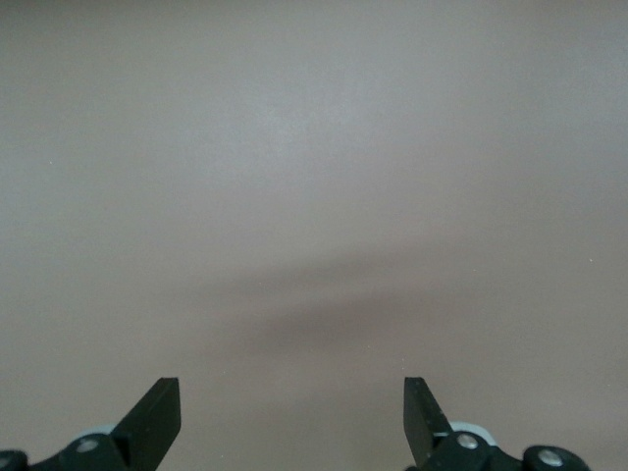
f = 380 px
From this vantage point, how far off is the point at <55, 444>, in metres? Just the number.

0.623

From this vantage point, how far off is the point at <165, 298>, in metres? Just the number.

0.589

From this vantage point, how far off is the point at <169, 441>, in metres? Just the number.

0.141

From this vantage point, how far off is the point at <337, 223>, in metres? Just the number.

0.578

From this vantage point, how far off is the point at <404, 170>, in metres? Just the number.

0.568

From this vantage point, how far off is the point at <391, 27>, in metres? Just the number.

0.534

